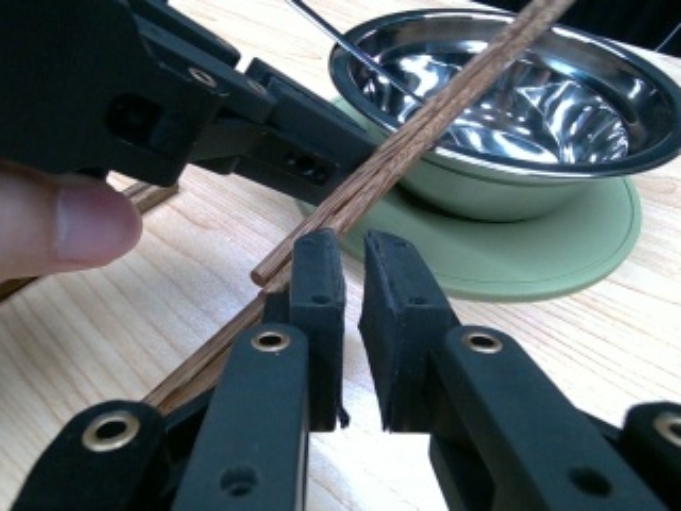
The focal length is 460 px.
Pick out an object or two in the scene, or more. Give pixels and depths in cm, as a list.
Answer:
- chopsticks [394,150]: 13.8 cm

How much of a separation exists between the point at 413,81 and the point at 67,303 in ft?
0.592

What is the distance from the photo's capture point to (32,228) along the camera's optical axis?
2.59 inches

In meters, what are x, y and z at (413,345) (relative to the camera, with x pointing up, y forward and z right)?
(-0.018, 0.092, 0.014)

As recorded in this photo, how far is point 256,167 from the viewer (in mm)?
98

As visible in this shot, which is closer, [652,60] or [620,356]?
[620,356]

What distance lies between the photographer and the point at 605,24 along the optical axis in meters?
1.507

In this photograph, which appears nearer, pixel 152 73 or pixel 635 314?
pixel 152 73

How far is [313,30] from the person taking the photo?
0.333 meters

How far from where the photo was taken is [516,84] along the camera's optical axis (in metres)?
0.231

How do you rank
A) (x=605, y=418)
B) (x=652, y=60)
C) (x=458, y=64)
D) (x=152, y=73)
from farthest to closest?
(x=652, y=60), (x=458, y=64), (x=605, y=418), (x=152, y=73)

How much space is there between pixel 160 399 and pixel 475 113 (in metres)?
0.196

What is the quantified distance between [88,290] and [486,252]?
150 millimetres

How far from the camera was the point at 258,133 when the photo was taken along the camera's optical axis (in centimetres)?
8.9

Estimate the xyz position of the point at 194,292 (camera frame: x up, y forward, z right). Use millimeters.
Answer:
(-14, 165, -53)

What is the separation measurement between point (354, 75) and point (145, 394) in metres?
0.142

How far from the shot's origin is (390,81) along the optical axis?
19.9 centimetres

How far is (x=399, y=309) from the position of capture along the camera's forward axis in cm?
9.2
